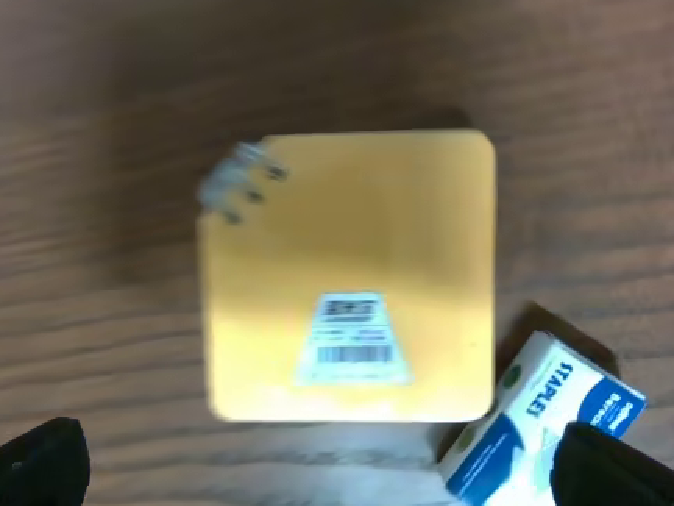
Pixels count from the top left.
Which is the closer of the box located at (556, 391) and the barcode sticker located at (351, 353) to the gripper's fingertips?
The barcode sticker.
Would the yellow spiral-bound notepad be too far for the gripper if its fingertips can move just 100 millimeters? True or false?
False.
